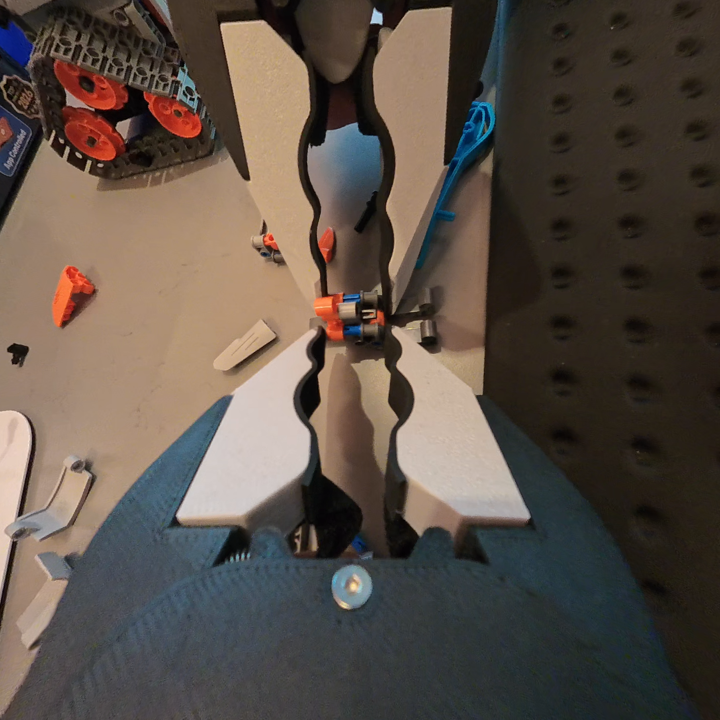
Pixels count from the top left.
What is the true 3D distance from the surface at <39, 19> to the surface at <247, 269>, in centimetres? 19.0 centimeters
So which is further, the surface at <480, 183> or the surface at <247, 269>? the surface at <247, 269>
How far does the surface at <204, 118> lie from the point of view of this shot, in centimetres? 21.2 centimeters
What distance is the surface at <13, 317> from the camera at, in centimetres? 25.3 centimeters
Is the surface at <39, 19> or is the surface at <339, 20> the farther one from the camera? the surface at <39, 19>
